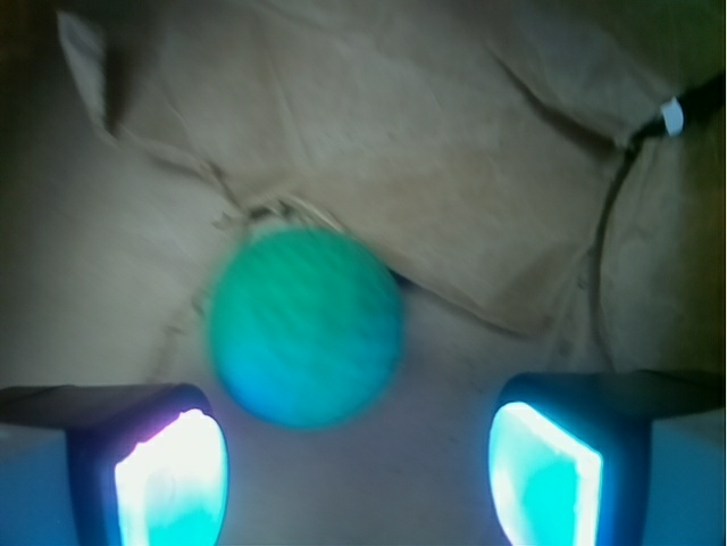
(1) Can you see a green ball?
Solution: Yes.
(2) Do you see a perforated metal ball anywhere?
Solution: No.
